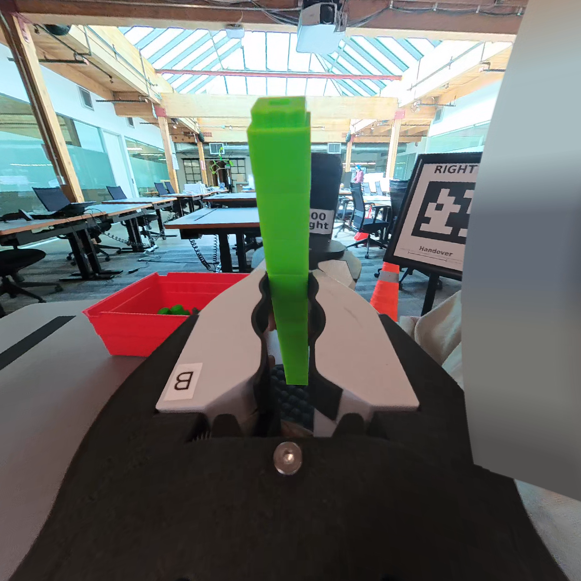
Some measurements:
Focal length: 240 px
Query: Is the surface at column 137, row 315 at less than 0.3 m from the camera? Answer yes or no.
Result: no
Query: How much further from the camera does the surface at column 464, row 77 appear to be than the surface at column 463, row 160? Reply in plain English.
Result: 4.32 m more distance.
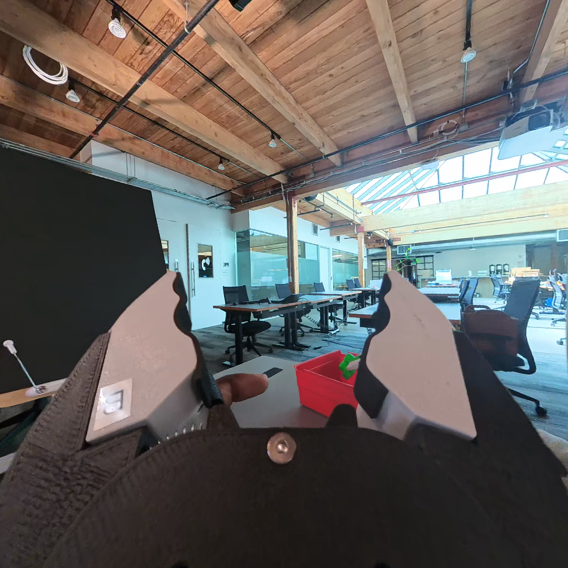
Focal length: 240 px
Query: Is the surface at column 521, row 399 at less than 1 m from the camera? Answer yes or no.
Result: no
Query: How much further from the camera does the surface at column 366, row 79 appear to be than the surface at column 440, row 371? Reply in plain English.
Result: 2.82 m more distance.
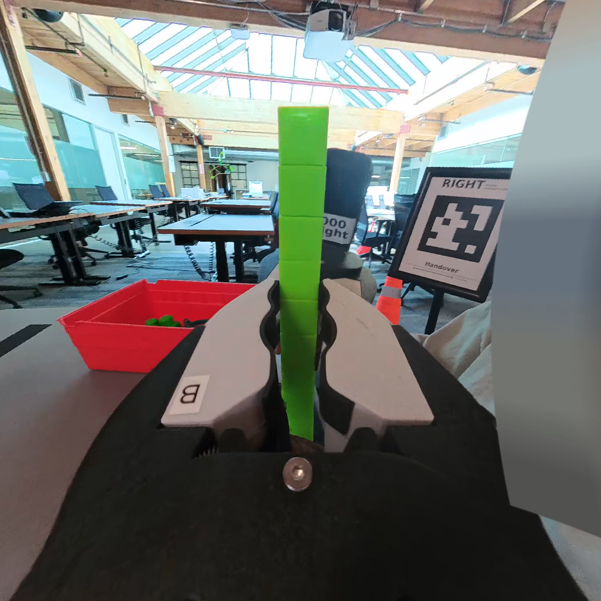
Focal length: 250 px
Query: Is the surface at column 212, row 278 at less than 1.4 m from the camera? Answer yes or no.
Result: no
Query: How much further from the camera does the surface at column 115, row 43 appear to be than the surface at column 120, row 271? Reply in plain English.
Result: 1.14 m more distance.
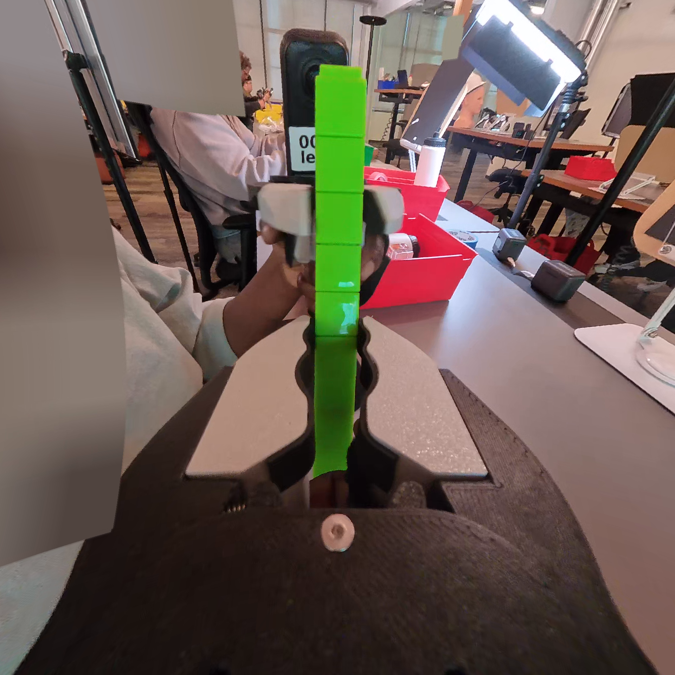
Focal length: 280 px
Query: Is the surface at column 560, row 222 at less than 5.2 m from the camera? Answer yes or no.
Result: yes
Query: How much further from the camera does the surface at column 614, row 287 appear to be than the surface at column 632, row 178? Reply in plain English.
Result: 0.61 m more distance.
